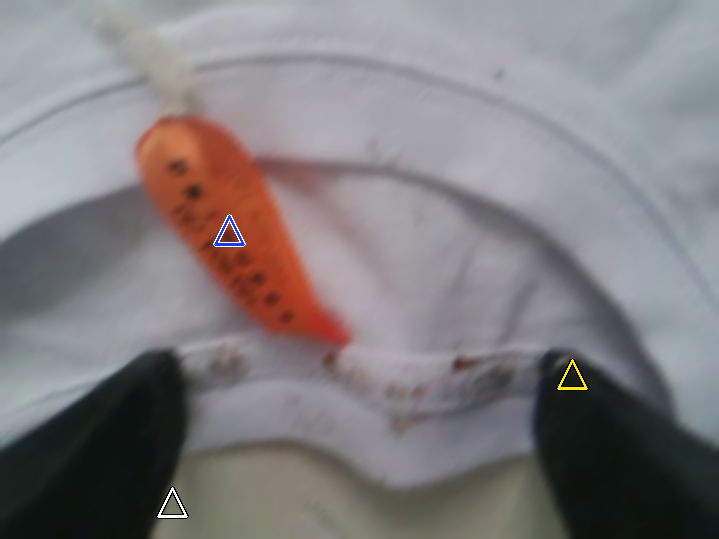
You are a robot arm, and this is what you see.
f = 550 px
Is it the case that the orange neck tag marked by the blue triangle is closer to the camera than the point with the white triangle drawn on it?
yes

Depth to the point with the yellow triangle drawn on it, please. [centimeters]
10.4 centimetres

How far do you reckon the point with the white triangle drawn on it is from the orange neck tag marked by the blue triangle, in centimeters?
7.4 centimetres

